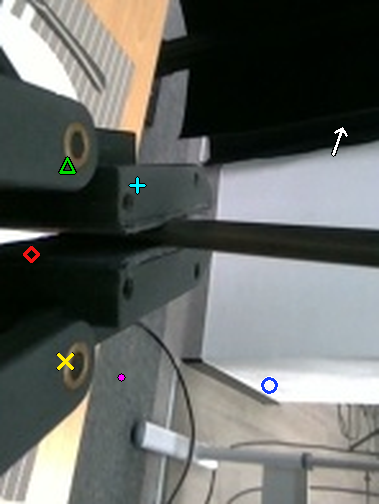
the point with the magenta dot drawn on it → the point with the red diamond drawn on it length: 159.8 centimetres
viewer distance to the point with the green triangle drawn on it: 6.9 centimetres
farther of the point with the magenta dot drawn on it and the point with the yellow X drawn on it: the point with the magenta dot drawn on it
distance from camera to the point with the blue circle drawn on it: 215.0 centimetres
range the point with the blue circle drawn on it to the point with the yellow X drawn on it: 215.3 centimetres
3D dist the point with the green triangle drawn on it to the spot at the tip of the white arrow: 195.7 centimetres
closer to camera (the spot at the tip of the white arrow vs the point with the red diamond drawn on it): the point with the red diamond drawn on it
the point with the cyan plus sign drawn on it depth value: 8.1 centimetres
